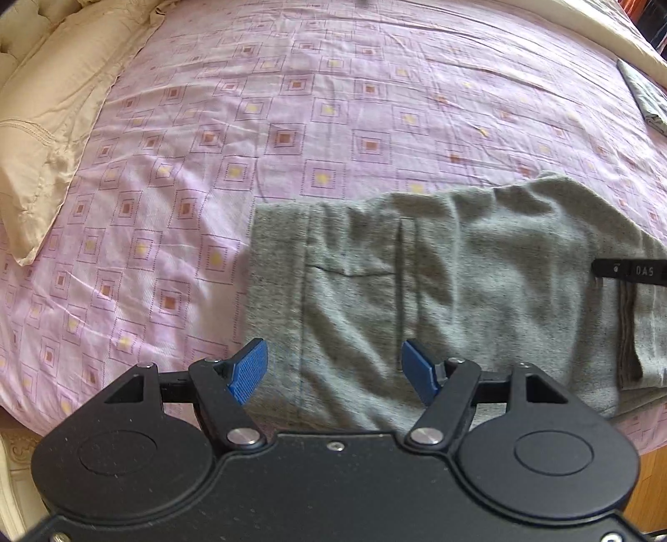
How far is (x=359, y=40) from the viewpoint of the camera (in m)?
0.341

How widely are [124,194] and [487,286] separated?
35.7cm

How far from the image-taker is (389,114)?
292 millimetres

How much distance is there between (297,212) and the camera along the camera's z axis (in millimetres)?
221

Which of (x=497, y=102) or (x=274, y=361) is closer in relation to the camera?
(x=274, y=361)

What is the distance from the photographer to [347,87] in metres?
0.305

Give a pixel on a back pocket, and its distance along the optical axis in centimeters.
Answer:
[354, 271], 22.0 centimeters

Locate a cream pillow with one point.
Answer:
(54, 113)

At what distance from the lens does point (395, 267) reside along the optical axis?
21.8 cm

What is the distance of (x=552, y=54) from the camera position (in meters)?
0.362

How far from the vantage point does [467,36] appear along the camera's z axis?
14.01 inches

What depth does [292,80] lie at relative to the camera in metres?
0.311

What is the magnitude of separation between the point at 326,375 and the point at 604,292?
0.277 m

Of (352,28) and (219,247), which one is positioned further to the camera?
(352,28)

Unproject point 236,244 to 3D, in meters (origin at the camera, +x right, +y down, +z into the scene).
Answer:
(-0.083, -0.025, 0.250)

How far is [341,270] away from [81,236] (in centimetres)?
29.2

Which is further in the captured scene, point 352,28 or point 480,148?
point 352,28

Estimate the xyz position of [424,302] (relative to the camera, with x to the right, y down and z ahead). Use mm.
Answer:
(60, 19, 207)

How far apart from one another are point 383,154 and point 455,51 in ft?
0.809
